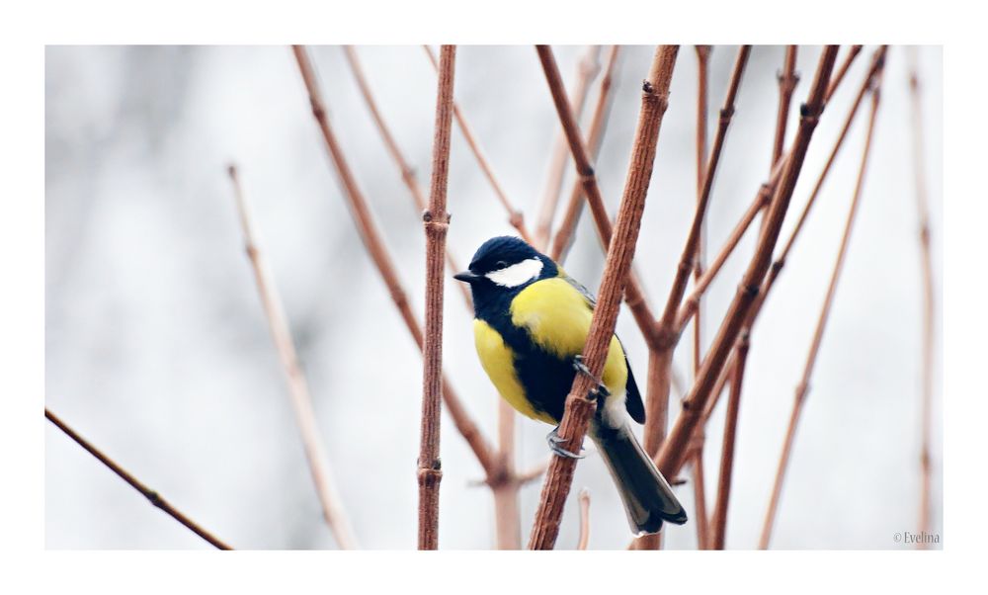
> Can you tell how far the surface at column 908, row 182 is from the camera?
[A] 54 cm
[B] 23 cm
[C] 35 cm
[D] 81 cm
[A]
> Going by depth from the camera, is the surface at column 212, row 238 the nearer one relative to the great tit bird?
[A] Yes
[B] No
[B]
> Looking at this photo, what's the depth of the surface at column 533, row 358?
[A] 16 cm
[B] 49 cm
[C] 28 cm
[B]
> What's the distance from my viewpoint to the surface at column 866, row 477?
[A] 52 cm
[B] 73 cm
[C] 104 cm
[A]
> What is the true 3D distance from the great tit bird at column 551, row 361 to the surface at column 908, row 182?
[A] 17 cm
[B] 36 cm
[A]
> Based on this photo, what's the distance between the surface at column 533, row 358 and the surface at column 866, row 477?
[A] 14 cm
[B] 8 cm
[A]
